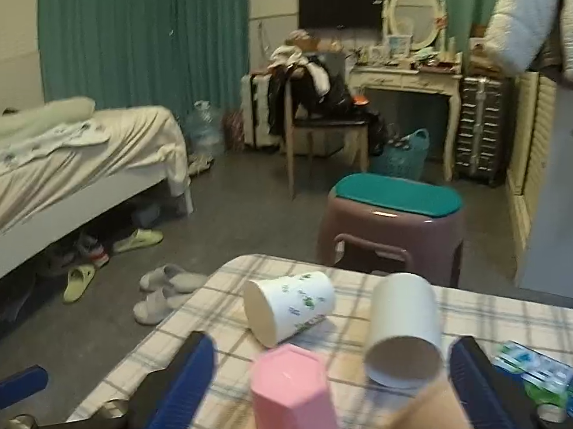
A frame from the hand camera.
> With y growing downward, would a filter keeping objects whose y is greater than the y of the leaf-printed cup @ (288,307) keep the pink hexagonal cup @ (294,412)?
yes
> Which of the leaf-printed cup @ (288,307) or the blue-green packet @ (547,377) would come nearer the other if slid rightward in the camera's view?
the leaf-printed cup
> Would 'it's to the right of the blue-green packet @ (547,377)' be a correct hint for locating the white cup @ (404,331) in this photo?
no
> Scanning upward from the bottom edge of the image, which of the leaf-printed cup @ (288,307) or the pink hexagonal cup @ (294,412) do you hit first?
the pink hexagonal cup
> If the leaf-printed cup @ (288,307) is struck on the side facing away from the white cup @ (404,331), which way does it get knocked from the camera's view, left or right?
right
